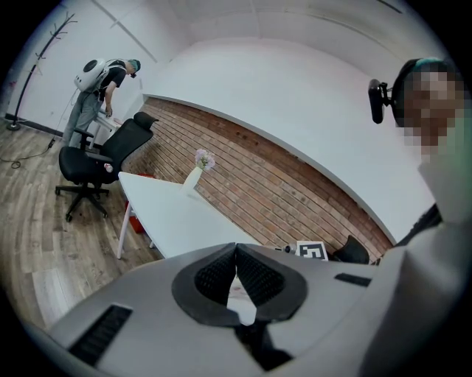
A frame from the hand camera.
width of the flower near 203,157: 12.1 centimeters
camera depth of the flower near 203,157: 66.3 centimeters
